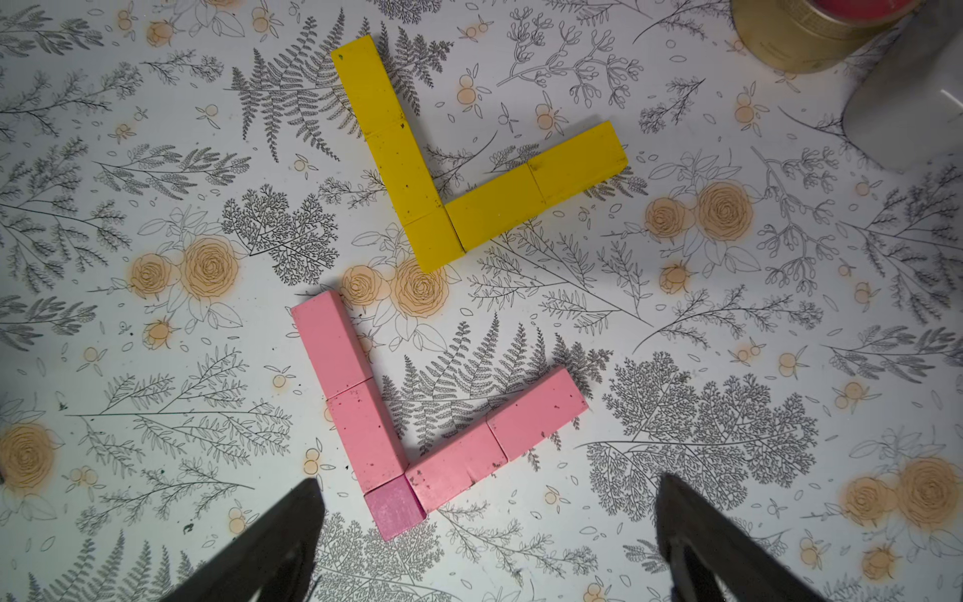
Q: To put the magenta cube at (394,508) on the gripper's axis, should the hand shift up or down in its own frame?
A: Shift down.
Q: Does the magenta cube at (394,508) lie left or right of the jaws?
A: Left, no doubt.
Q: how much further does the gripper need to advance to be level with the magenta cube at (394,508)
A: 0.075 m.
